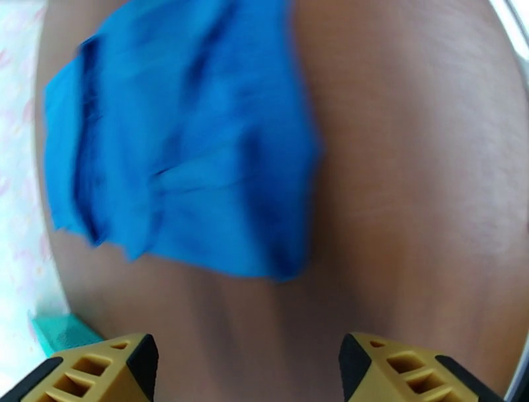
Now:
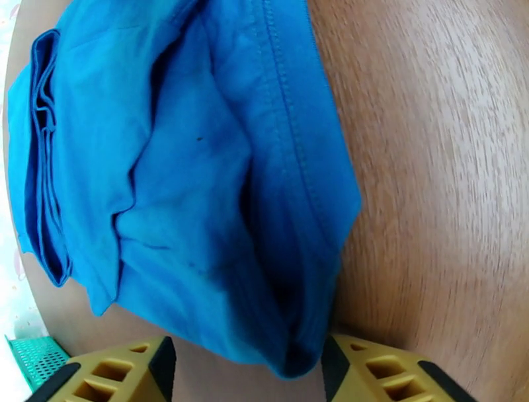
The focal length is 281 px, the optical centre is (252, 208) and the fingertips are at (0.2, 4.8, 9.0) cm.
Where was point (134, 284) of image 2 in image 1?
[169, 228]
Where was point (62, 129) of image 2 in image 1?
[110, 113]
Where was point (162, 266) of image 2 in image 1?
[199, 204]
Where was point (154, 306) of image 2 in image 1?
[186, 243]
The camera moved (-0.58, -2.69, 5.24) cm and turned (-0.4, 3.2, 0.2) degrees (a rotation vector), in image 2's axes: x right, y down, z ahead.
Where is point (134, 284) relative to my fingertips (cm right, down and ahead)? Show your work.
In image 1: (169, 228)
Lens distortion: too large to triangulate
Depth ≈ 13.2 cm
Right of the camera ≈ -6.1 cm
Down from the camera ≈ 4.0 cm
Offset = (right, down, depth) - fingertips = (-6.1, 4.0, 13.2) - (0.2, 4.8, 9.0) = (-6.3, -0.8, 4.2) cm
Would the fingertips close on that exact spot? no
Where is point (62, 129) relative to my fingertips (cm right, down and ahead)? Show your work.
In image 1: (110, 113)
Lens distortion: too large to triangulate
Depth ≈ 13.2 cm
Right of the camera ≈ -11.4 cm
Down from the camera ≈ -4.8 cm
Offset = (right, down, depth) - fingertips = (-11.4, -4.8, 13.2) - (0.2, 4.8, 9.0) = (-11.6, -9.6, 4.2) cm
Would the fingertips close on that exact spot? no
